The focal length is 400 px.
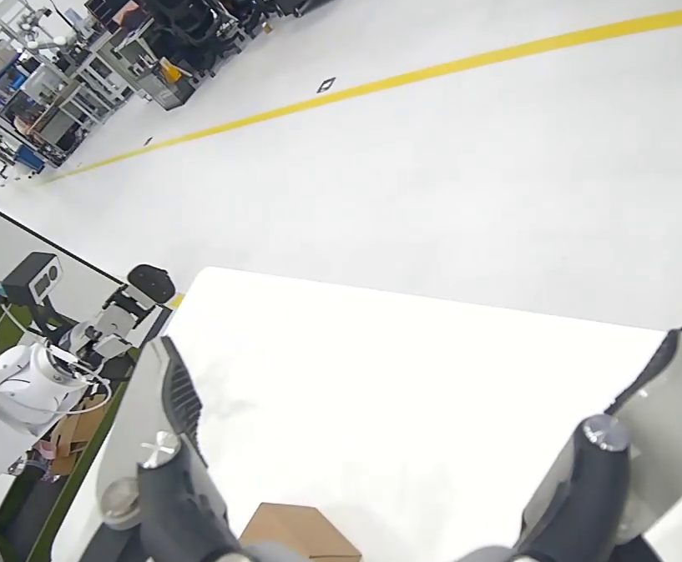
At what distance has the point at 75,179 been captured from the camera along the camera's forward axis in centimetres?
473.3

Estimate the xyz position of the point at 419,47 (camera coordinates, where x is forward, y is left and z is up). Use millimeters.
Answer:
(2313, -449, 1366)

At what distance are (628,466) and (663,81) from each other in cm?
169.9

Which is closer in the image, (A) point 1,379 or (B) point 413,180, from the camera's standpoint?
(A) point 1,379

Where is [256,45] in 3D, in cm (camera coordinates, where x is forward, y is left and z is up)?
(405.9, 81.1, 228.3)

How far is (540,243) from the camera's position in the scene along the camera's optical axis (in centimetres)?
116.3

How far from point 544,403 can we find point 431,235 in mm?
1156

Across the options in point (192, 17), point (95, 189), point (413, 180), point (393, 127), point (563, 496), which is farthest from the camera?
point (95, 189)

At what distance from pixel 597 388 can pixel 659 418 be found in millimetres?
314

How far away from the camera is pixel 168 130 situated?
398.3 cm

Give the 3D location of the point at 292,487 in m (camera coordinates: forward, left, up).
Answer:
(0.476, 0.061, -0.249)

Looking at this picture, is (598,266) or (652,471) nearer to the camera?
(652,471)

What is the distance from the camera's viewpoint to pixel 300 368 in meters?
0.571

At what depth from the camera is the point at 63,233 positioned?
4.028 meters

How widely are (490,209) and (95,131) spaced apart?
5565 mm

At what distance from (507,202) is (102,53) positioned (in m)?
4.515

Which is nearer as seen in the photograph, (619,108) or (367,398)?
(367,398)

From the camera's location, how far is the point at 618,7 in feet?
5.045

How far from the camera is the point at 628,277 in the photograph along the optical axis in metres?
0.943

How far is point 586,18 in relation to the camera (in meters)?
1.623

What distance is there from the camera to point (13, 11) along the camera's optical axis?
15.869 ft

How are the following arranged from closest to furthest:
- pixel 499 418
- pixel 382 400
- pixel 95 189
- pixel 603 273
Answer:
pixel 499 418 < pixel 382 400 < pixel 603 273 < pixel 95 189

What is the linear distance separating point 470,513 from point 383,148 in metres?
1.825
